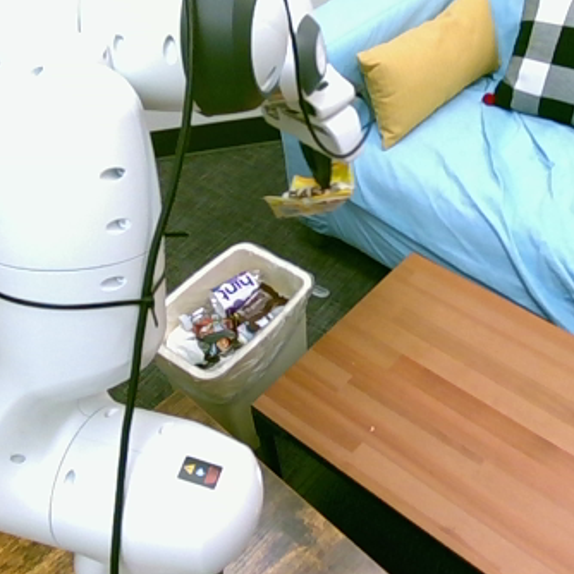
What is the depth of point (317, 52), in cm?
79.3
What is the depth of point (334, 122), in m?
0.904
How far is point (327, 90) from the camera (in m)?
0.899
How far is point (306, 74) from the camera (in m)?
0.790
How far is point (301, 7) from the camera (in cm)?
82.1
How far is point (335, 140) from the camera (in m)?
0.916
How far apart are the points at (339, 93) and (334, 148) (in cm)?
8.0
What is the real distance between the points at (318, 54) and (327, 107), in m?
0.100
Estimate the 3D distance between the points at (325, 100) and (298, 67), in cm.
11.2
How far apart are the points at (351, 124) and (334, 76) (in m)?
0.069
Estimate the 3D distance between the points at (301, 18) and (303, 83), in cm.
8.2
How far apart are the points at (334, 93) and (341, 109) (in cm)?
2.2
